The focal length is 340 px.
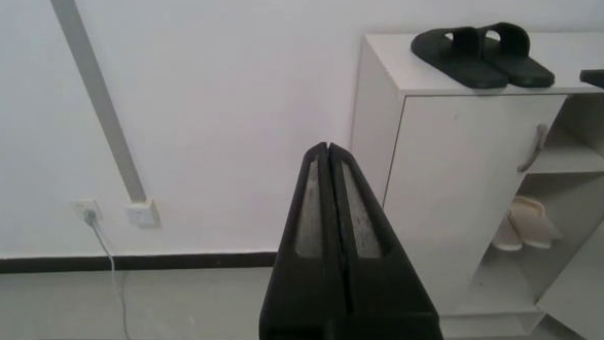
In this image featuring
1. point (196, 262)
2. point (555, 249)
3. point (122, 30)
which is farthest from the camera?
point (196, 262)

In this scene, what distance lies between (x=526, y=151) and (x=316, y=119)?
1.184 ft

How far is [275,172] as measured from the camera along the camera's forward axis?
0.74 meters

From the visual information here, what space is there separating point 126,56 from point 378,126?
0.45m

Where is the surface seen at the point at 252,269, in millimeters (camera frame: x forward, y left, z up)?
(917, 136, -271)

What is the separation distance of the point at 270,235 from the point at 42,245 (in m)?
0.57

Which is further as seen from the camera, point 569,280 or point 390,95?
point 569,280

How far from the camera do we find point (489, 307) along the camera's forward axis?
749mm

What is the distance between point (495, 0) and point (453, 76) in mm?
284

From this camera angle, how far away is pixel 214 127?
671 mm

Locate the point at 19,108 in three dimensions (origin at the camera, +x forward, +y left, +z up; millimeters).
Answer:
(622, 533, 115)

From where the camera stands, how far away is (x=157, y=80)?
60.9 centimetres

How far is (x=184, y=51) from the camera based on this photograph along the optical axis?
0.58 meters

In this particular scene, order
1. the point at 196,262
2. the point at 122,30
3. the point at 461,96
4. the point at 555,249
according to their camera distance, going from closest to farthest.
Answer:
the point at 461,96, the point at 122,30, the point at 555,249, the point at 196,262

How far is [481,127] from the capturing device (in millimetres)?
434

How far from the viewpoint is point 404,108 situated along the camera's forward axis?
1.329 ft

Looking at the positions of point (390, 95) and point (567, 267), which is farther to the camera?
point (567, 267)

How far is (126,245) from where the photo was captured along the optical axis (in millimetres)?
852

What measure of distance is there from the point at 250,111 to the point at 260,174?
0.15m

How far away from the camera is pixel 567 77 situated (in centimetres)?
44.1

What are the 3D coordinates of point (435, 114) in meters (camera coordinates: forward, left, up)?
(0.414, -0.164, 0.068)

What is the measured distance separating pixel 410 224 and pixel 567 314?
462 mm

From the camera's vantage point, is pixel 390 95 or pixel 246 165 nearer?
pixel 390 95
